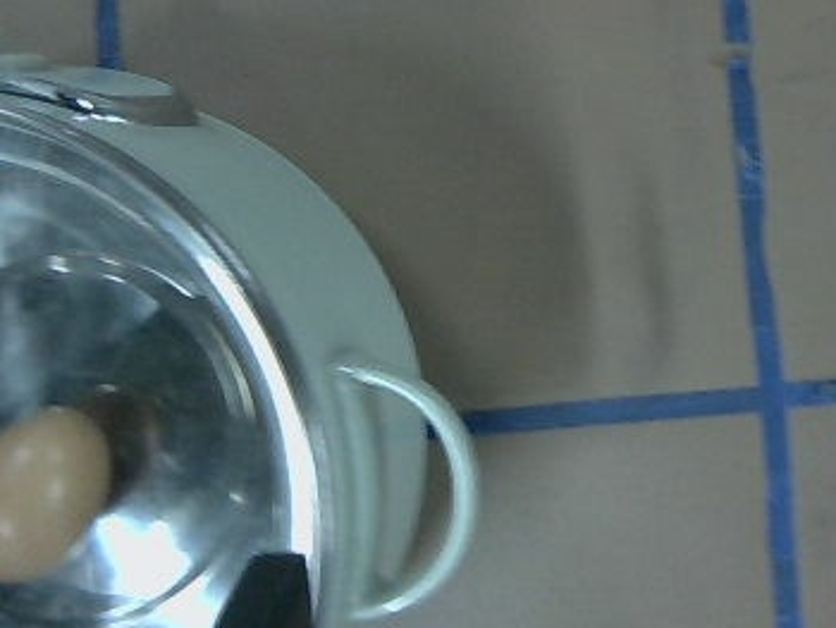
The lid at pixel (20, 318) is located 0.307 m from the end effector's fingertips.
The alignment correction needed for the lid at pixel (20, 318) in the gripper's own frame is 0.203 m to the left and 0.021 m down.
